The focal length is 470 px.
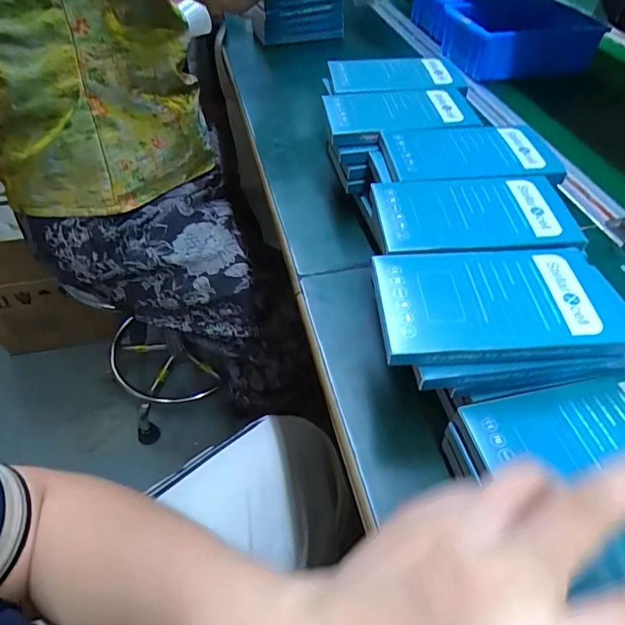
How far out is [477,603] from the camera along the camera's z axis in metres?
0.153

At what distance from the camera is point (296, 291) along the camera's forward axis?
15.59 inches

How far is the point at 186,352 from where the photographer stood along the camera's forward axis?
106.0cm

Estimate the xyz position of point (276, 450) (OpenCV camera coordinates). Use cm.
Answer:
(-4.4, 16.5, 57.0)

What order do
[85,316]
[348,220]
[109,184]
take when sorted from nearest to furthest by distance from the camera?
[348,220]
[109,184]
[85,316]

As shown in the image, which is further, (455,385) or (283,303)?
(283,303)

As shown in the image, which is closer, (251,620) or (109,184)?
(251,620)

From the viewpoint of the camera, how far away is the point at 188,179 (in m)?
0.722

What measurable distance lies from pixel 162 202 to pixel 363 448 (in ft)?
1.557

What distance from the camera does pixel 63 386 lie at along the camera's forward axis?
118.7cm

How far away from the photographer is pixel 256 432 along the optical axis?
1.867ft

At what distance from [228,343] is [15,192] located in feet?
1.163

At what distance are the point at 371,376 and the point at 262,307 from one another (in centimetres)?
33.5

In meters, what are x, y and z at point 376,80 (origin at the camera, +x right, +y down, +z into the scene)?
(0.065, -0.235, 0.480)

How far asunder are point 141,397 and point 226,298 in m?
0.465

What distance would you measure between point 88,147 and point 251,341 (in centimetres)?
33.5

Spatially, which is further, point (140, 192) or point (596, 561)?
point (140, 192)

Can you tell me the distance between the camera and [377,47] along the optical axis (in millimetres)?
854

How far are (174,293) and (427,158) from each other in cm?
41.3

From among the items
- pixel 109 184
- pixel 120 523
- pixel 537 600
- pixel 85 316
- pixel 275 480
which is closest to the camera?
pixel 537 600

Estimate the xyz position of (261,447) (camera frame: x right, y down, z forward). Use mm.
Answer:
(-60, 161, 564)

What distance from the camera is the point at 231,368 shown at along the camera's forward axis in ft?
2.631

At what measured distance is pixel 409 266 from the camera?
0.986ft
